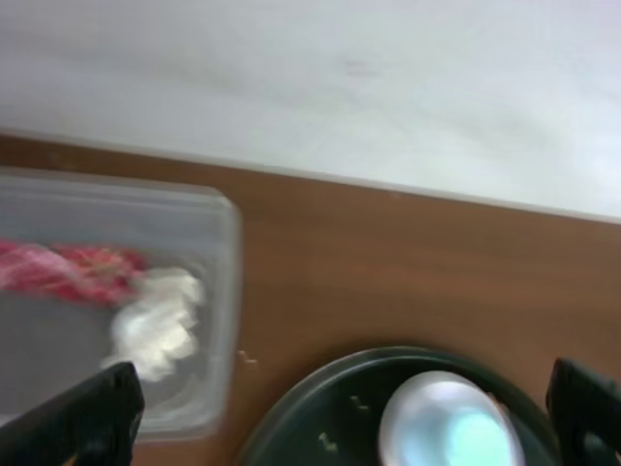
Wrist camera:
Input: Distance between pixel x=346, y=357 and pixel x=201, y=241 please
(Unit: millimeters)
Output: 192 millimetres
Input: In this picture, how far from the camera is pixel x=201, y=241? (Unit: millimeters)
Output: 449 millimetres
Input: From where the camera is, is pixel x=604, y=325 the more distant one compared to pixel x=346, y=357? (Y/N)
Output: Y
Input: Camera-to-pixel x=620, y=148 range? (Unit: millimeters)
Output: 459 millimetres
